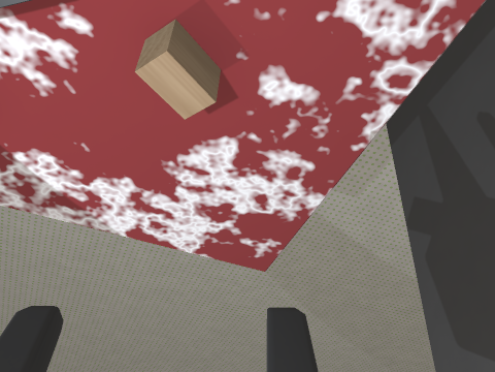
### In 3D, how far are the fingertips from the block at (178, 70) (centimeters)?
Roughly 24.1 centimeters

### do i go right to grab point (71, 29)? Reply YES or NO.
NO

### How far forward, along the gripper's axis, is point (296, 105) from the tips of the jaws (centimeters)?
Roughly 27.6 centimeters

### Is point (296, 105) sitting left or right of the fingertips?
Right

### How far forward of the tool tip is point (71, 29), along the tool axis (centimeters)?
Roughly 26.8 centimeters

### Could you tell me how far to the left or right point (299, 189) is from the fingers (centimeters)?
Right 4.8 centimeters

